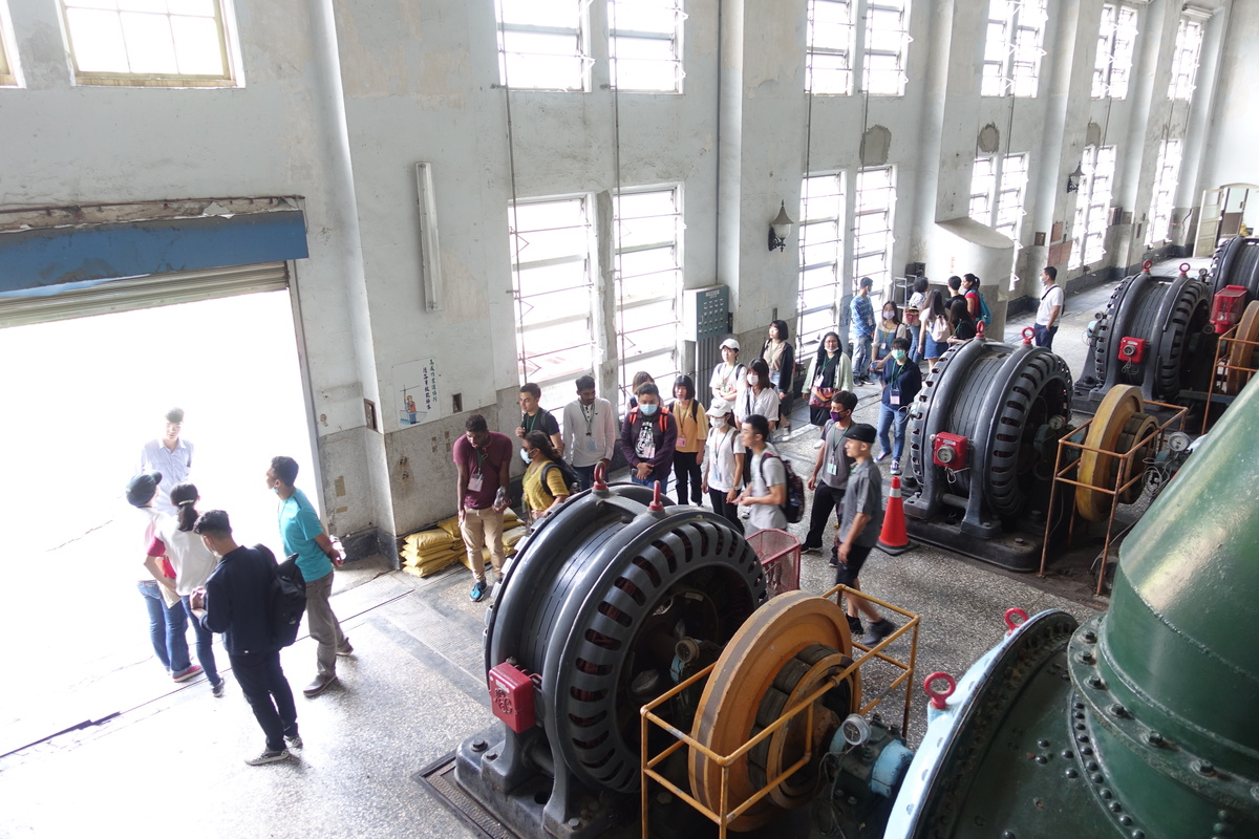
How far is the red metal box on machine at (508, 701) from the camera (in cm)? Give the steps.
Edge pixels: (509, 660), (513, 730)
True size: about 36.4 cm
Apparent size = sqrt((513 - 509)^2 + (730 - 660)^2) = 70 px
Focal length: about 830 px
Distance from the camera = focal length * true size / apparent size = 830 * 36.4 / 70 = 431.6 cm
